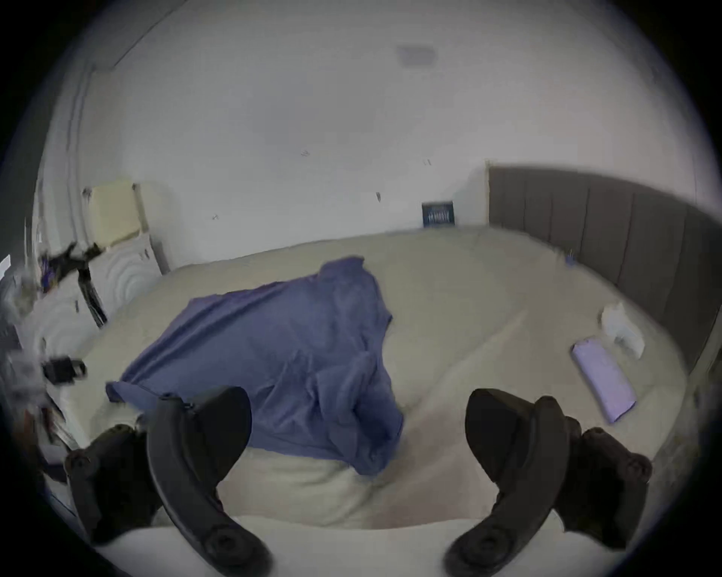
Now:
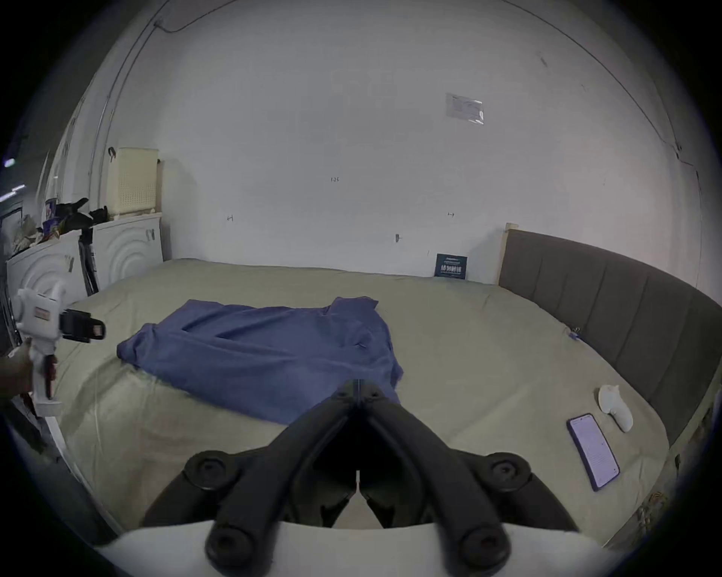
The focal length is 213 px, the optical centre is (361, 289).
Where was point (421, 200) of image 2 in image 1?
[394, 155]
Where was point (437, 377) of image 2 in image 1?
[426, 317]
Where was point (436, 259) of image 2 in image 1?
[422, 209]
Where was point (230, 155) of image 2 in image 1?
[199, 158]
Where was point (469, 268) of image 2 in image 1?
[457, 211]
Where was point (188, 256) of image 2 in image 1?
[185, 263]
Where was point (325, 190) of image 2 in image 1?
[297, 166]
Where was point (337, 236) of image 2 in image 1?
[319, 207]
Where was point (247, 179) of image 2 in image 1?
[221, 176]
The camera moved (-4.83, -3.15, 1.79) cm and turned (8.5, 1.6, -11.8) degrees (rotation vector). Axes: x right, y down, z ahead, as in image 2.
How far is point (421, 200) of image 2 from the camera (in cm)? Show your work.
Match in image 1: (394, 155)
Lens distortion: too large to triangulate
Estimated depth ≈ 99.0 cm
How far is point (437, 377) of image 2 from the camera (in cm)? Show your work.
Match in image 1: (426, 317)
Lens distortion: too large to triangulate
Estimated depth ≈ 35.9 cm
